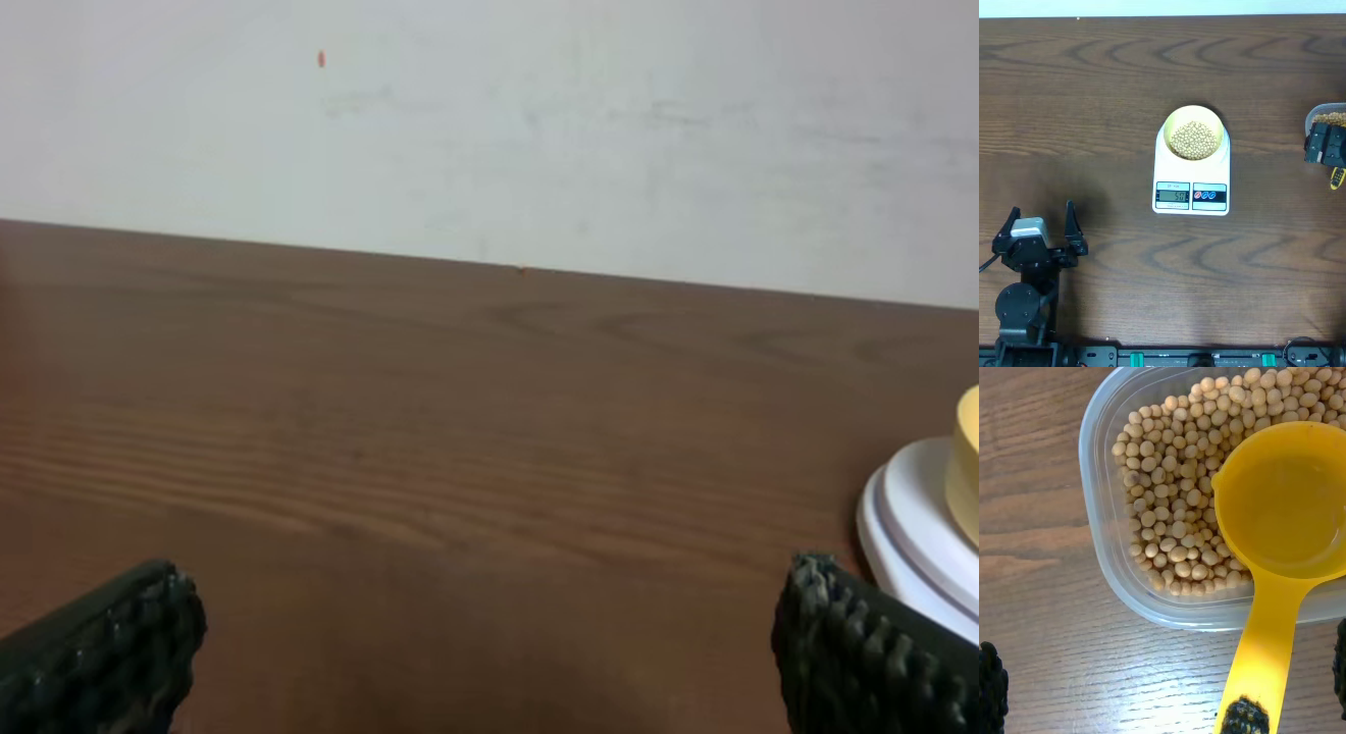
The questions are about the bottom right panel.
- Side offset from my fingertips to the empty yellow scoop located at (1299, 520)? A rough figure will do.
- Right: 6 cm.
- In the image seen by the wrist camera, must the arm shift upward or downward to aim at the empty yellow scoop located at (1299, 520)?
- Up.
